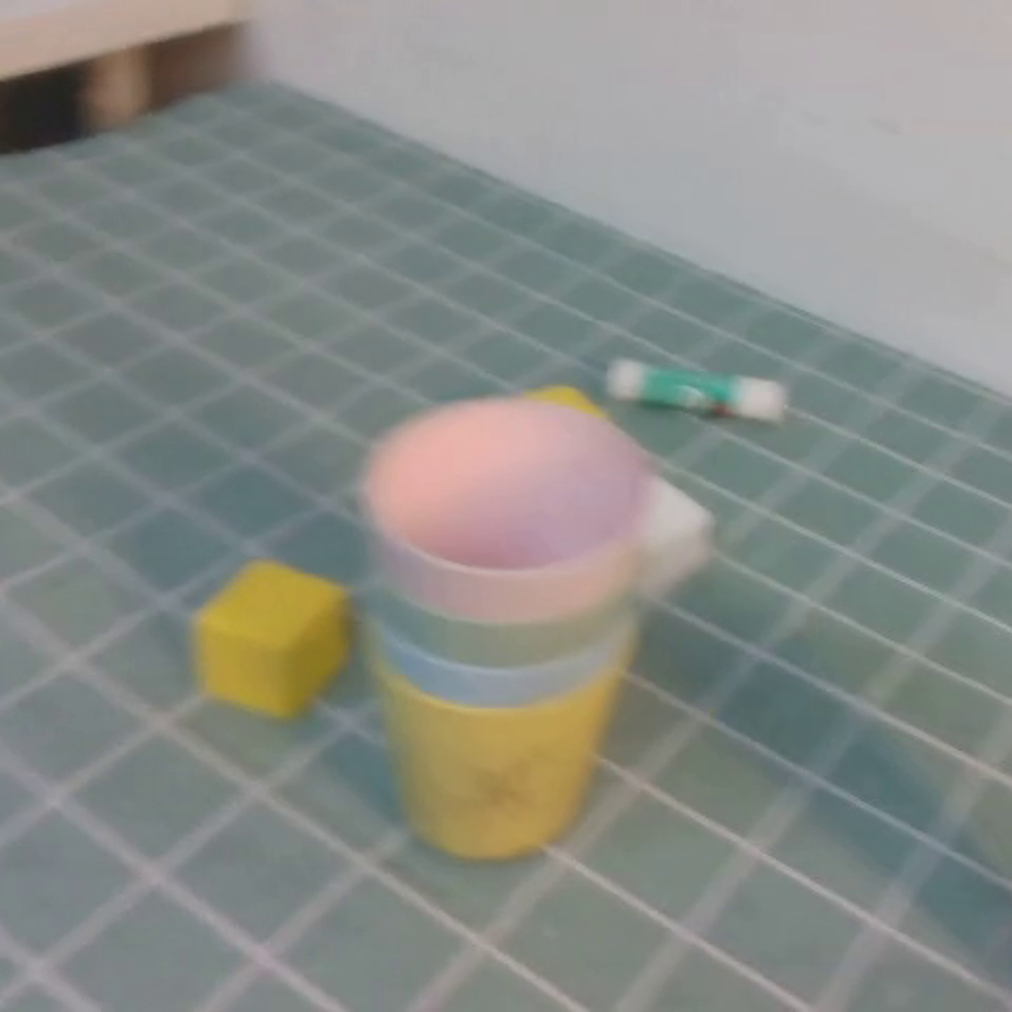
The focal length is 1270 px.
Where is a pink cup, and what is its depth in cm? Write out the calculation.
Pixel: (502, 500)
Endpoints: (367, 510), (641, 510)
Size in the image = 641 − 367 = 274 px
Physical size ≈ 7.4 cm
Distance from the camera = focal length × physical size ÷ size in the image = 1270 × 7.4 ÷ 274 = 34.3 cm
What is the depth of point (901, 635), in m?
0.51
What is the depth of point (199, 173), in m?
0.73
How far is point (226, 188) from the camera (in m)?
0.72
